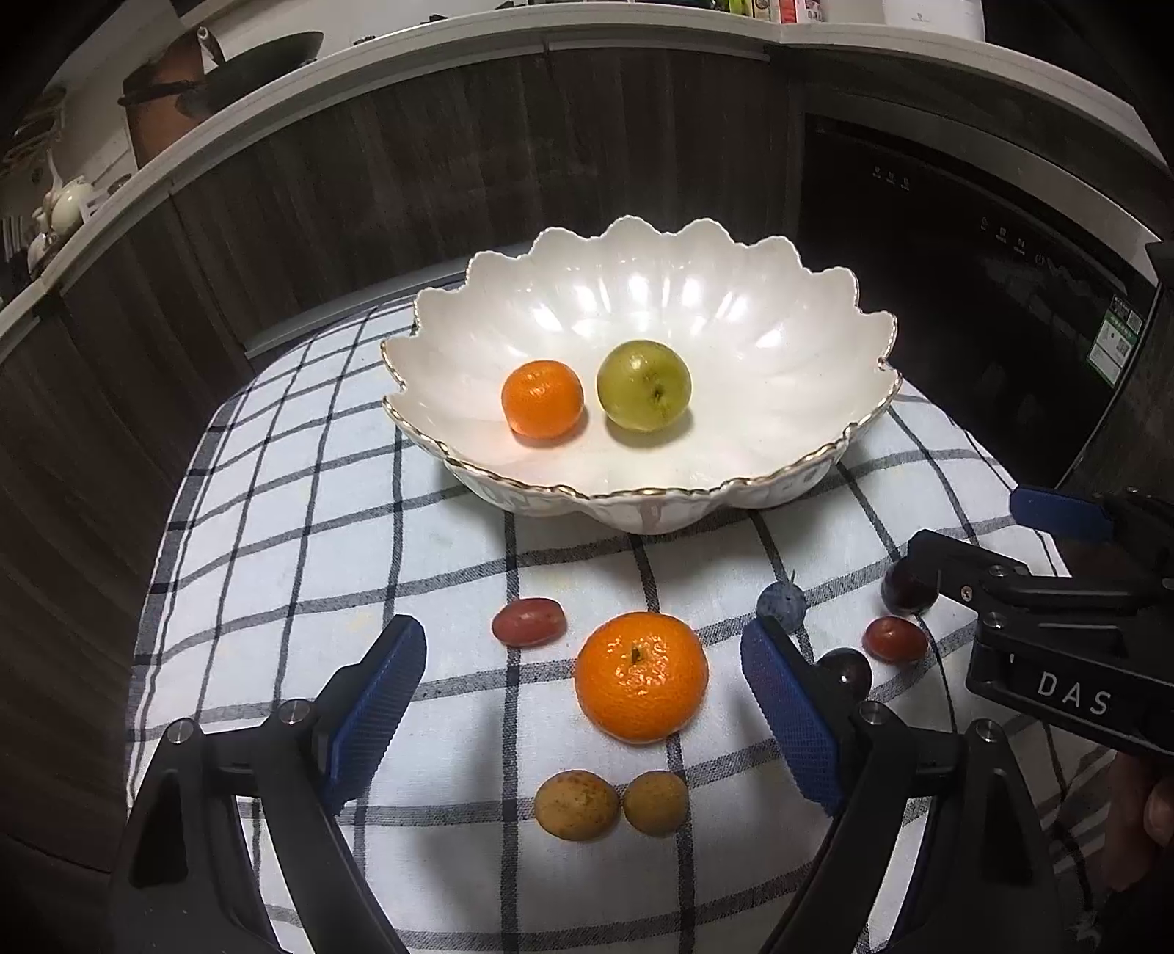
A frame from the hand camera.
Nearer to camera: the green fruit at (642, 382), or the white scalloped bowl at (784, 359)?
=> the green fruit
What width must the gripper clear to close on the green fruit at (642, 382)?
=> 4.6 centimeters
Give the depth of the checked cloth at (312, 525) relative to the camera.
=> 23.2 centimeters
